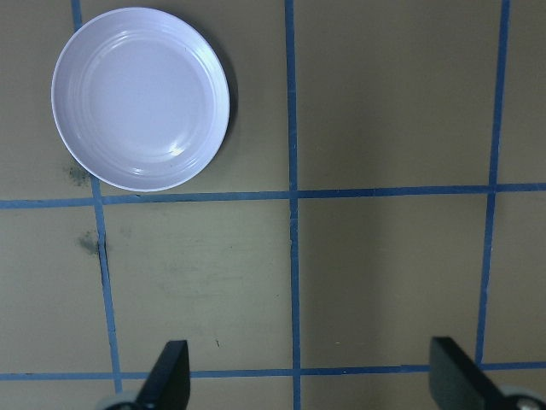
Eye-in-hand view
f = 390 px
Question: In this picture, how far from the camera is point (176,247)?
1) 0.345m
2) 0.491m
Answer: 2

Question: Depth of point (287,194) from the viewer?
1) 0.477m
2) 0.262m
Answer: 1

Question: the depth at point (264,350)?
1) 0.303m
2) 0.178m
3) 0.105m
4) 0.515m
Answer: 4

Question: Find the depth of point (19,353).
1) 0.520m
2) 0.757m
Answer: 1

